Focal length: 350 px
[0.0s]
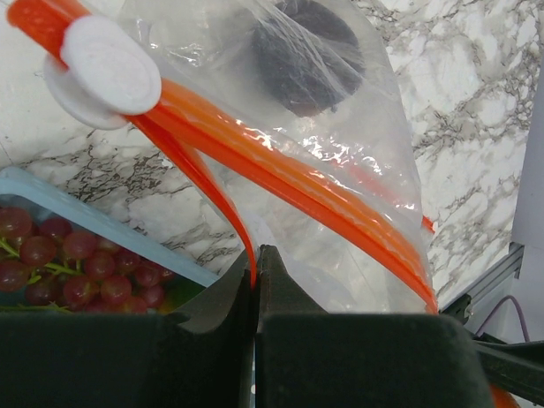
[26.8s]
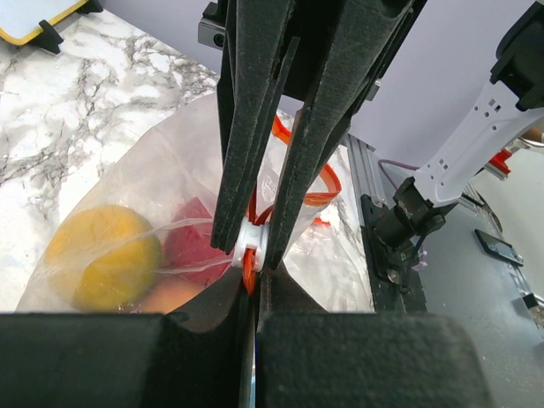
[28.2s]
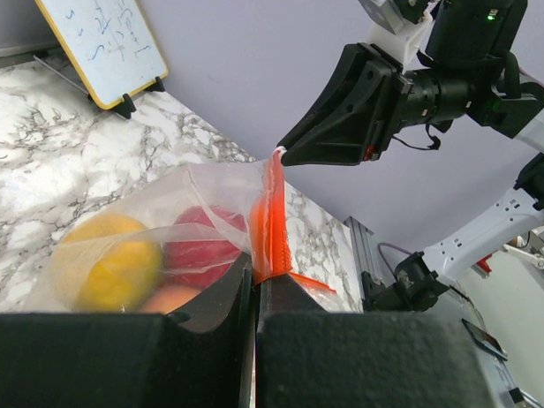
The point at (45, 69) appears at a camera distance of 54 centimeters.
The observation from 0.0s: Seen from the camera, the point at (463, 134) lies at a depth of 49 centimeters.
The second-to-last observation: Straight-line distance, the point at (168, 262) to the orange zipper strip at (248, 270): 14 centimeters.
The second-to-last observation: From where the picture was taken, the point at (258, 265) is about 11 centimeters away.
